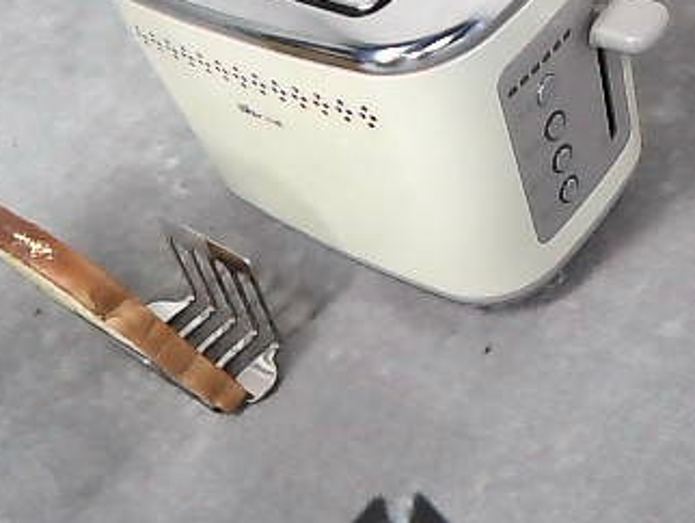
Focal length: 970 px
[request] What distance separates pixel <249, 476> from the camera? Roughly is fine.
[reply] 49 cm.
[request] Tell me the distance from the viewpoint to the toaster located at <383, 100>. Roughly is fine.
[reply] 40 cm.
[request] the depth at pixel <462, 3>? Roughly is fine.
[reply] 38 cm.
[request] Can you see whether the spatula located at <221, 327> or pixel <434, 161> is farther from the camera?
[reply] The spatula located at <221, 327>.
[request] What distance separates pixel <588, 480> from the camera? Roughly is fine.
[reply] 43 cm.
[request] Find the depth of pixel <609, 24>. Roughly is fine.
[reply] 41 cm.
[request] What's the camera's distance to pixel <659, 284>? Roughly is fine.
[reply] 48 cm.
